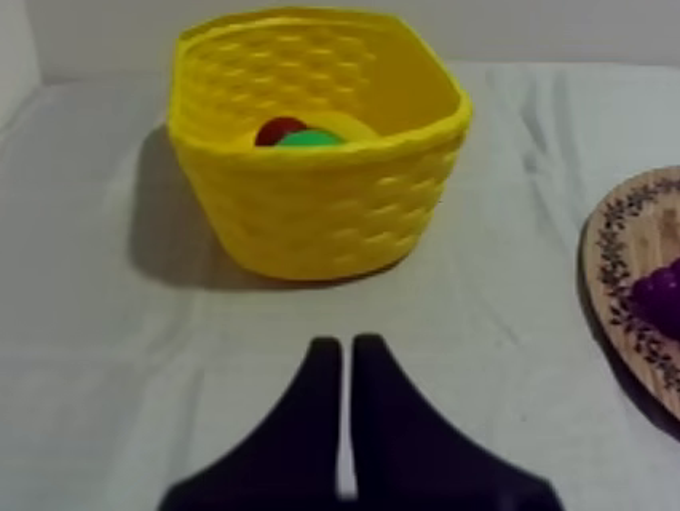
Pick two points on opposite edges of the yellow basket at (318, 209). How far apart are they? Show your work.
Actual span ≈ 17.1 cm
Edge pixels: (170, 131), (455, 157)
Apparent span = √((455 - 170)² + (157 - 131)²) = 286 px
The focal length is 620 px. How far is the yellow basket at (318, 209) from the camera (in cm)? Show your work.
Depth = focal length × actual span / apparent span = 620 × 17.1 / 286 = 37.1 cm
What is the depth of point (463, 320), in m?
0.371
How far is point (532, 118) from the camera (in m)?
0.563
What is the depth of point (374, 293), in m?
0.396
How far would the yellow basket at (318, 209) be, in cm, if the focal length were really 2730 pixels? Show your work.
Depth = focal length × actual span / apparent span = 2730 × 17.1 / 286 = 163.2 cm
